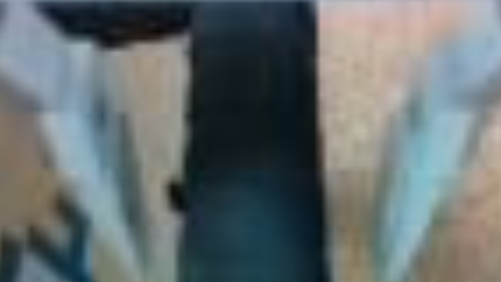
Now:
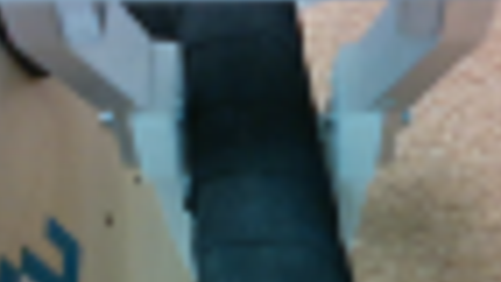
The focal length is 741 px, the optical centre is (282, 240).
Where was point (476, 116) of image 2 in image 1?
out of view
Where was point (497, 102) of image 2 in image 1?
out of view
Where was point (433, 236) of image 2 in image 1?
out of view
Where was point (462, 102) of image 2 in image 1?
out of view
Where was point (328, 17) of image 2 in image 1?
out of view
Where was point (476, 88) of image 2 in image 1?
out of view
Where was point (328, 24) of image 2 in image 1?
out of view
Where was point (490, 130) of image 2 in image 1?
out of view
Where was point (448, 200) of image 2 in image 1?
out of view
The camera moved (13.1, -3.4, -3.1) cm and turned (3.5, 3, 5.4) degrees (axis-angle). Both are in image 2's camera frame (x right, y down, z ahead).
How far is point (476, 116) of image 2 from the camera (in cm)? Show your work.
Match in image 1: out of view, so can't triangulate
Estimated depth ≈ 32.4 cm
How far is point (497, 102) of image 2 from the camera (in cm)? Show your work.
Match in image 1: out of view, so can't triangulate
Estimated depth ≈ 32.4 cm
